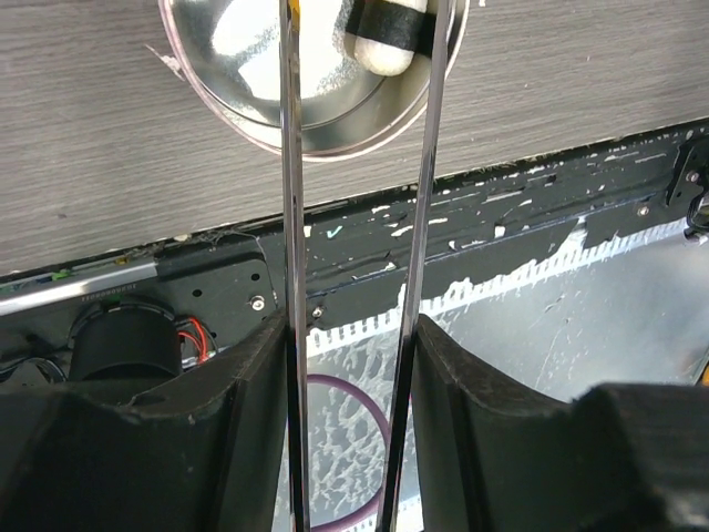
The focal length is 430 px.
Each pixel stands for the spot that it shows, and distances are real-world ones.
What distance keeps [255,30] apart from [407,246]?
0.190 meters

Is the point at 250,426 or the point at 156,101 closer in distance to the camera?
the point at 250,426

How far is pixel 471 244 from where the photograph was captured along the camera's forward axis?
37.7 centimetres

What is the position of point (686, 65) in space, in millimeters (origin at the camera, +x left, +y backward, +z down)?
(-279, -363, -170)

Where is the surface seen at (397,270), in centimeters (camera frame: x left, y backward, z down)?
(-3.5, -35.8, 0.2)

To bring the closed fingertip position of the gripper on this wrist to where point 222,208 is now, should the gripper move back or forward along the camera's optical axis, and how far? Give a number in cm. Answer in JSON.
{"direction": "forward", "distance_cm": 12.7}

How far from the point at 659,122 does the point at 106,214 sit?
452mm

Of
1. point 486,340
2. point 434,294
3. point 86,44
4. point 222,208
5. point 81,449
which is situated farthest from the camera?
point 486,340

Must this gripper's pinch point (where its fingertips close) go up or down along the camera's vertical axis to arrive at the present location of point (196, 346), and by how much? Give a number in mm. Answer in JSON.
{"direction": "down", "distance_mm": 41}

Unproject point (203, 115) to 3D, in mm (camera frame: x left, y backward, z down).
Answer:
(85, -243, -86)

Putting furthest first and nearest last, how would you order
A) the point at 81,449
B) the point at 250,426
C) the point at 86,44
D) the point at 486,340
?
the point at 486,340, the point at 86,44, the point at 250,426, the point at 81,449

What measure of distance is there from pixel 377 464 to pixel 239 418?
0.487m

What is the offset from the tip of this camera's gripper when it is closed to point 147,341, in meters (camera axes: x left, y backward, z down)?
(0.120, -0.105, 0.027)

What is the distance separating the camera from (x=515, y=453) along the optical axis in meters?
0.052

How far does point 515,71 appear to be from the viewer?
0.996 ft

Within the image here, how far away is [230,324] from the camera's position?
1.055 ft

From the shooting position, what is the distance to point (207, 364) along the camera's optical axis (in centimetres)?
9.6

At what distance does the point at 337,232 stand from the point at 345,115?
0.281 ft

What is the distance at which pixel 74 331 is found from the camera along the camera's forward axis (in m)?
0.265

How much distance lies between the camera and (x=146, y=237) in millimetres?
269

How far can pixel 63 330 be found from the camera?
0.270m

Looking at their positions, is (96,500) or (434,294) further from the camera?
(434,294)

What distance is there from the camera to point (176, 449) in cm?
5.2

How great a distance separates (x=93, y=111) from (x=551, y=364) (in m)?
0.538

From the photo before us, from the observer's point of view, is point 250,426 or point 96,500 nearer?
point 96,500

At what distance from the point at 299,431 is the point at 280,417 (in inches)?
0.51

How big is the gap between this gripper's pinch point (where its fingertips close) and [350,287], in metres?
0.200
